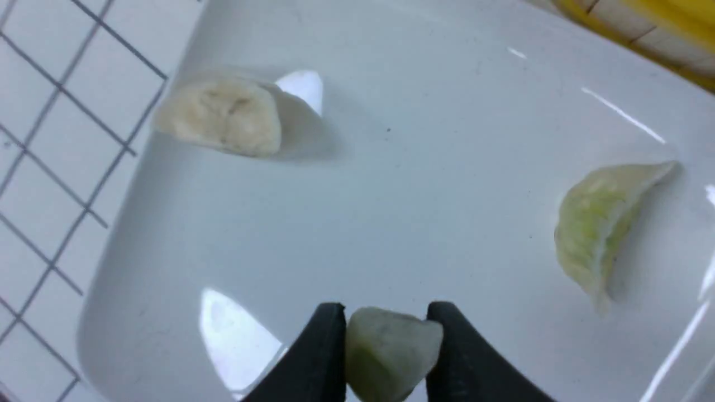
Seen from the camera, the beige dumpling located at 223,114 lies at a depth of 20.5cm.
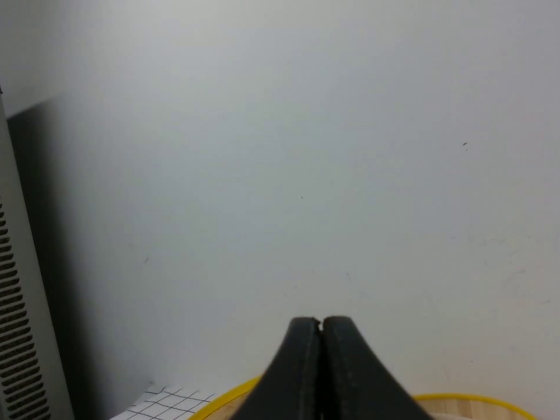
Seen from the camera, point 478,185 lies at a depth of 60.2cm.
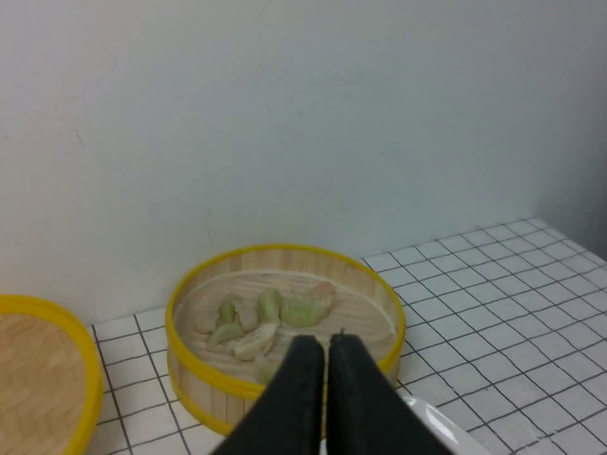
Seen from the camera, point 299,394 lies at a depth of 8.8cm.
